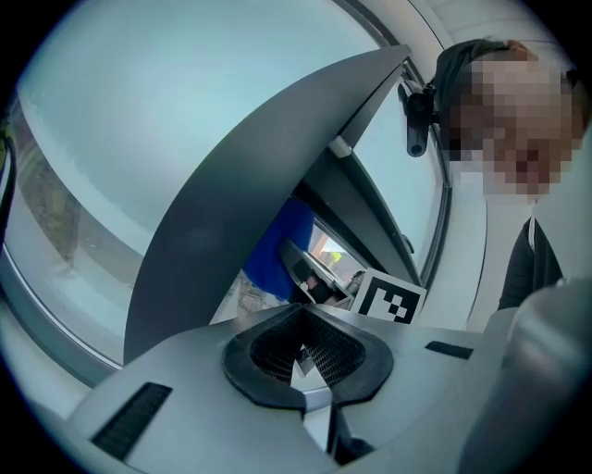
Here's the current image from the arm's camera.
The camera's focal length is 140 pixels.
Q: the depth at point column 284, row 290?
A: Depth: 18.8 cm.
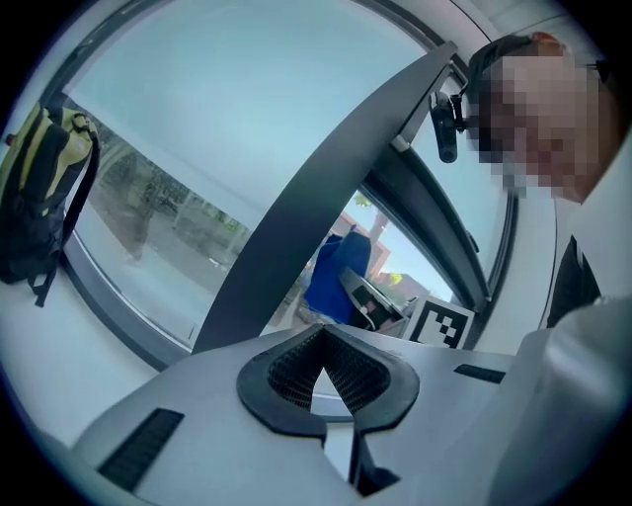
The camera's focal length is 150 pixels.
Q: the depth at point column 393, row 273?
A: Depth: 43.1 cm.
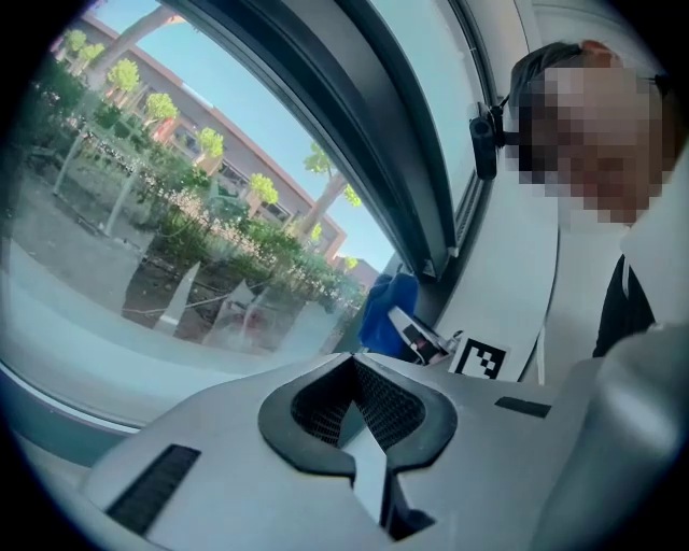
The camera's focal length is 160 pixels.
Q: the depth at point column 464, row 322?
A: Depth: 37.3 cm.
